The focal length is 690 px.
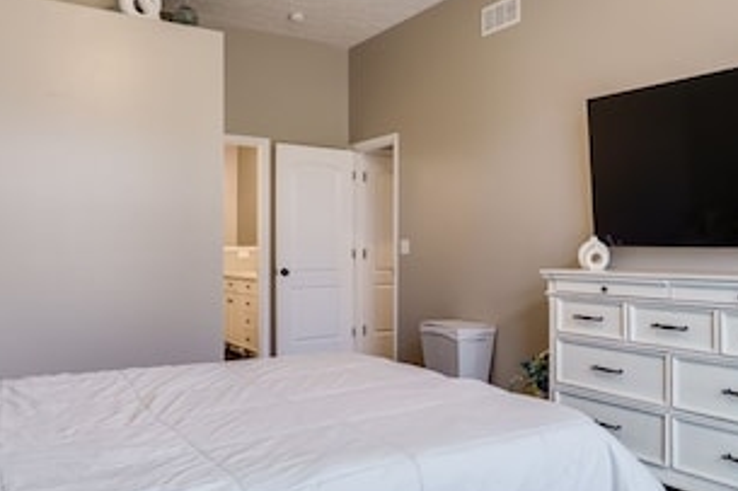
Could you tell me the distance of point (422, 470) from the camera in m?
1.42

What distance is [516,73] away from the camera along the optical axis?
4.37 meters

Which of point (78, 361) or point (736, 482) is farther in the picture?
point (78, 361)

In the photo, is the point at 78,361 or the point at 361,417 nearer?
the point at 361,417

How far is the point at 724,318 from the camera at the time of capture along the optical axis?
8.51 feet

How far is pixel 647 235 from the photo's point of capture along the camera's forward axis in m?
3.30

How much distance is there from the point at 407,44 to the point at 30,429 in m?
4.32

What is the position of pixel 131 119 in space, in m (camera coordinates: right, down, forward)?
(-1.38, -0.75, 4.36)

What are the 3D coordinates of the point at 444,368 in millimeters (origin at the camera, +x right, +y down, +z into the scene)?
(524, 829, 4602)

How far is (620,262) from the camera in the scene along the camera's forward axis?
141 inches

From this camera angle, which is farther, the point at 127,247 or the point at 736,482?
the point at 127,247

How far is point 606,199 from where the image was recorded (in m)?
3.52

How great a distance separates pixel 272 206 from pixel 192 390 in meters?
3.72

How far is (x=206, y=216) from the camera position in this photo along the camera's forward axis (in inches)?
181

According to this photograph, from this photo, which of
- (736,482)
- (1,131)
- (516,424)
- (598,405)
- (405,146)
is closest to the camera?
(516,424)

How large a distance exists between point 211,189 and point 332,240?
5.69 feet

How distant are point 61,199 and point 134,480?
3.13 metres

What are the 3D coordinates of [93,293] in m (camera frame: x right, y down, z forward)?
(-1.56, 0.28, 4.27)

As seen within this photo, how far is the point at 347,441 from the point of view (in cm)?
158

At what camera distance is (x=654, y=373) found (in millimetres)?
2883

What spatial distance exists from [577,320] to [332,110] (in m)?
3.68

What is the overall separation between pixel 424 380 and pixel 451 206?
289 cm

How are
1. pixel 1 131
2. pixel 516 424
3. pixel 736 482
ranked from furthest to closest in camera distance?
pixel 1 131 > pixel 736 482 > pixel 516 424
